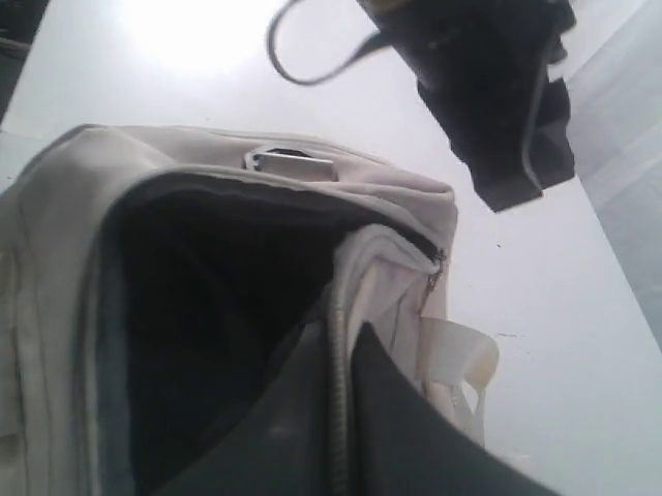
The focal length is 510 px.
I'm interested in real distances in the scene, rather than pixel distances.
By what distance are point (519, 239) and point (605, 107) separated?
38.0 centimetres

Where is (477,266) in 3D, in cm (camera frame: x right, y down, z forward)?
(17.5, 4.8, 60.8)

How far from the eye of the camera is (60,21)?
19.92 inches

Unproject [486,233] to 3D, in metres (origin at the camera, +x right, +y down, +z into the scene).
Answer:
(0.200, 0.010, 0.654)

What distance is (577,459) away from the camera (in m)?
0.514

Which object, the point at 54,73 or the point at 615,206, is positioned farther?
the point at 615,206

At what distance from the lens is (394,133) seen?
66.8cm

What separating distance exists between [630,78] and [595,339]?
476mm

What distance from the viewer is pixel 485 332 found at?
21.64 inches

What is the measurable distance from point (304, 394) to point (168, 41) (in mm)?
557

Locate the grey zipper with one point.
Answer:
(339,412)

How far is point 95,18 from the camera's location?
0.532m

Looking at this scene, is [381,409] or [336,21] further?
[336,21]

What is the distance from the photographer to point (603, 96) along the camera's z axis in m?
0.901

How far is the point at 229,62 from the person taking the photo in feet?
1.942

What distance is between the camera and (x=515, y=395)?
520mm

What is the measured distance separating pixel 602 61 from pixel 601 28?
6.7 centimetres

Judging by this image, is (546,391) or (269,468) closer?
(269,468)
